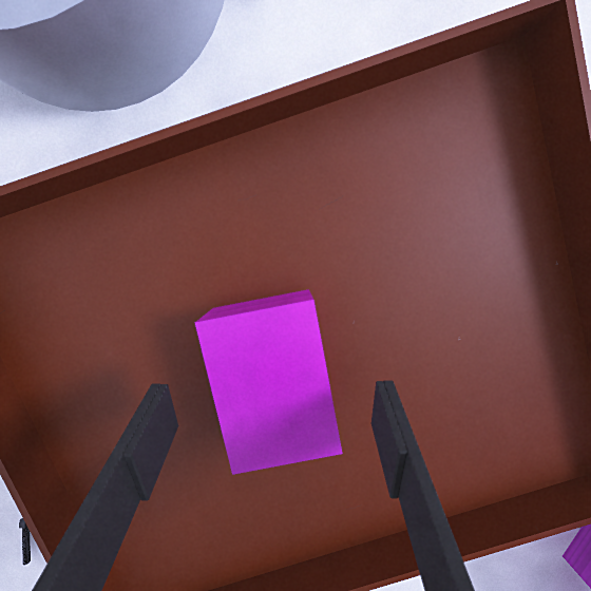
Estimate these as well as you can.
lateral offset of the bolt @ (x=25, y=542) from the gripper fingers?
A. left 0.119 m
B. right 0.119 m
A
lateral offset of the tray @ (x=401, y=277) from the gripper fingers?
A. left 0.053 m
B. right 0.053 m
B
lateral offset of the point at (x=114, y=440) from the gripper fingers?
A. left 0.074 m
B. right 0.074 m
A
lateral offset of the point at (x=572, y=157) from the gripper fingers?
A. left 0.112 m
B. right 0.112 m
B
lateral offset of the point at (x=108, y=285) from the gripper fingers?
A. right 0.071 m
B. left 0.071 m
B
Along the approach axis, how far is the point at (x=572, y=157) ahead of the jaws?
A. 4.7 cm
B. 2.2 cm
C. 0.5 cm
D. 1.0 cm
A
